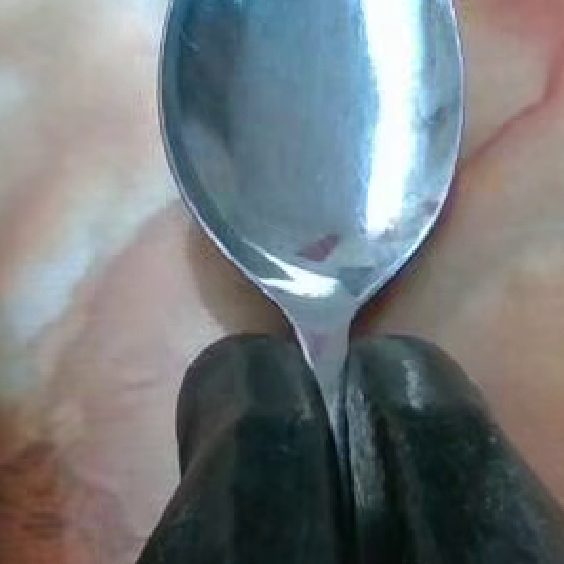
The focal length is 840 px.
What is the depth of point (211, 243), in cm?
11.5
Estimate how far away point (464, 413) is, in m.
0.073
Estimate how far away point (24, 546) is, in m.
0.101
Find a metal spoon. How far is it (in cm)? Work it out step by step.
Location: (310, 76)
Edges: (173, 167), (453, 167)
Span in pixels = 453 - 173 = 280 px
Actual span ≈ 4.0 cm
Distance from the camera = focal length · actual span / span in pixels = 840 · 4.0 / 280 = 12.0 cm
